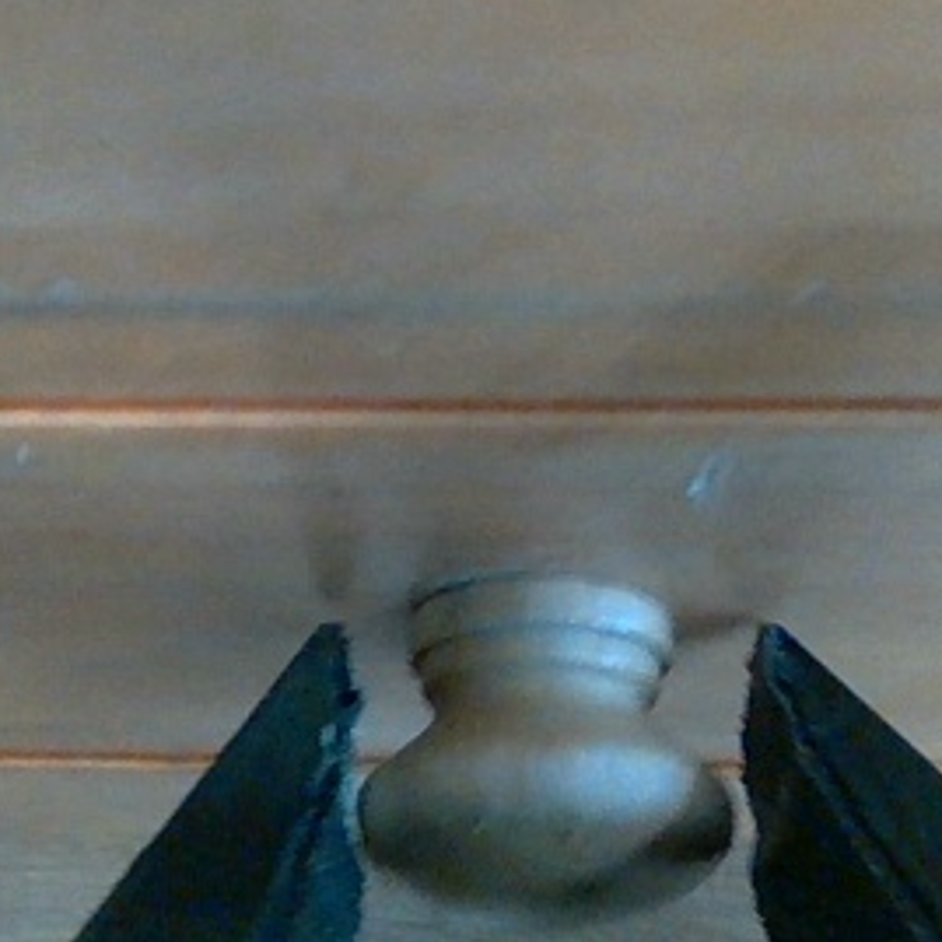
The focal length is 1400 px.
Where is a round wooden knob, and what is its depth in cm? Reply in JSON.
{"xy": [548, 775], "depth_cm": 8.1}
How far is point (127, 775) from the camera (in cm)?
13.1
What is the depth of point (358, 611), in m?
0.092
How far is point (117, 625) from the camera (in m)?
0.094
